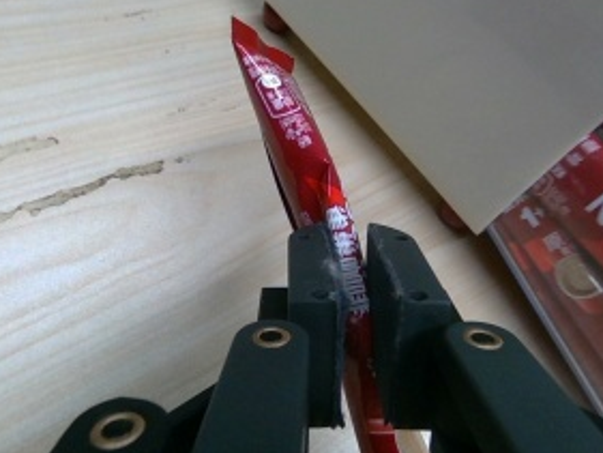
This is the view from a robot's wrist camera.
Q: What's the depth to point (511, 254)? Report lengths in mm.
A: Estimated at 161 millimeters.
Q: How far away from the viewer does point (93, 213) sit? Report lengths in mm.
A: The camera is 155 millimeters from point (93, 213).
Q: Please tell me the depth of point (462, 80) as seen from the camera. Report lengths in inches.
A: Maybe 5.6 inches.
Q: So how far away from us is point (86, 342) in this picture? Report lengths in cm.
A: 13.4 centimeters from the camera.
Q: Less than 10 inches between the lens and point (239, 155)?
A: Yes.
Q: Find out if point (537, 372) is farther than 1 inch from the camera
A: Yes.
